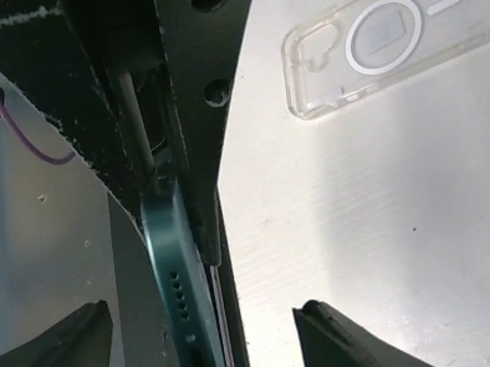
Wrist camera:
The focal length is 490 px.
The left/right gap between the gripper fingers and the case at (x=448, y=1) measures 15.2 cm right.
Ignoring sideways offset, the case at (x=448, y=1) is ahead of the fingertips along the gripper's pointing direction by 23.6 cm.
